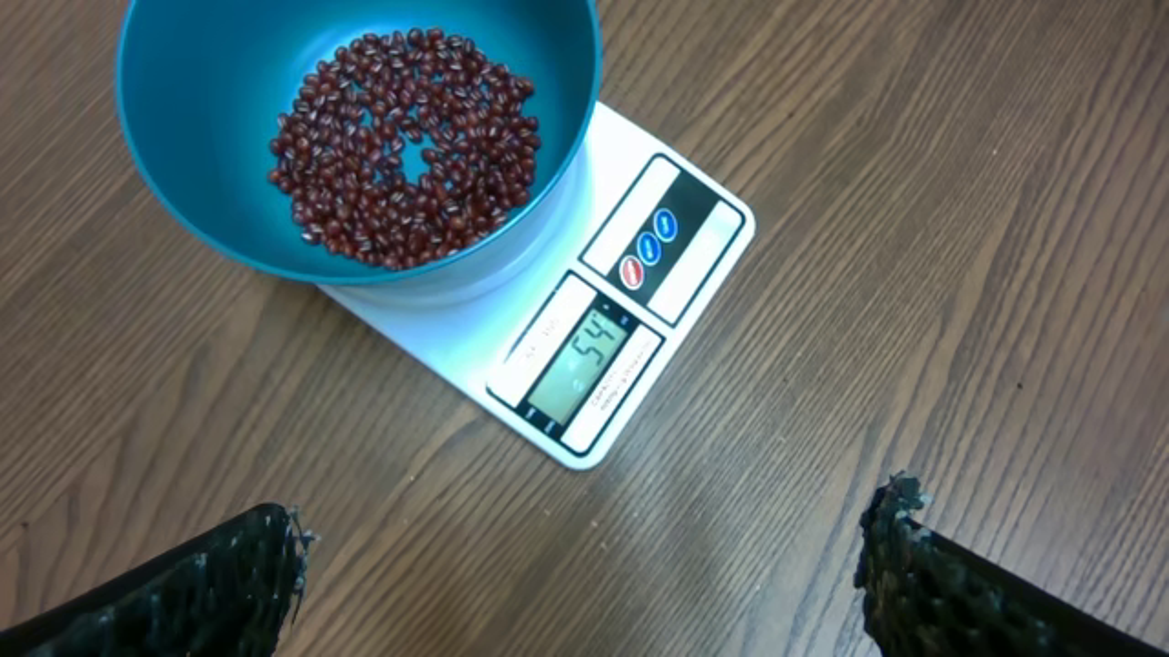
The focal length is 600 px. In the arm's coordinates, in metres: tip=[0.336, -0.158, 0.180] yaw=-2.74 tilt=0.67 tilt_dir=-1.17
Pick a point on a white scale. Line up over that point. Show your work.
White scale: at (550, 322)
Where the gripper would land: (581, 485)
Error right in the image ≈ -0.014 m
Error up in the image ≈ 0.073 m
Image right, in the arm's axes = (cos(yaw), sin(yaw)) = (cos(-2.74), sin(-2.74)) = (-0.920, -0.391)
Image up, in the arm's axes = (-sin(yaw), cos(yaw)) = (0.391, -0.920)
Move = error right · image right + error up · image up = -0.014 · (-0.920, -0.391) + 0.073 · (0.391, -0.920) = (0.041, -0.062) m
Target = tip + move = (0.336, -0.158) + (0.041, -0.062) = (0.377, -0.220) m
Length of the move = √(0.041² + (-0.062)²) = 0.074 m
Lined up already (within 0.02 m)? 0.074 ≥ 0.02, so no
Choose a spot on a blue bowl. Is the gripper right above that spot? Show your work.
Blue bowl: at (216, 55)
Where the gripper would land: (581, 485)
Error right in the image ≈ -0.149 m
Error up in the image ≈ 0.169 m
Image right, in the arm's axes = (cos(yaw), sin(yaw)) = (cos(-2.74), sin(-2.74)) = (-0.920, -0.391)
Image up, in the arm's axes = (-sin(yaw), cos(yaw)) = (0.391, -0.920)
Move = error right · image right + error up · image up = -0.149 · (-0.920, -0.391) + 0.169 · (0.391, -0.920) = (0.203, -0.097) m
Target = tip + move = (0.336, -0.158) + (0.203, -0.097) = (0.539, -0.255) m
Length of the move = √(0.203² + (-0.097)²) = 0.225 m
Lined up (within 0.02 m)? 0.225 ≥ 0.02, so no
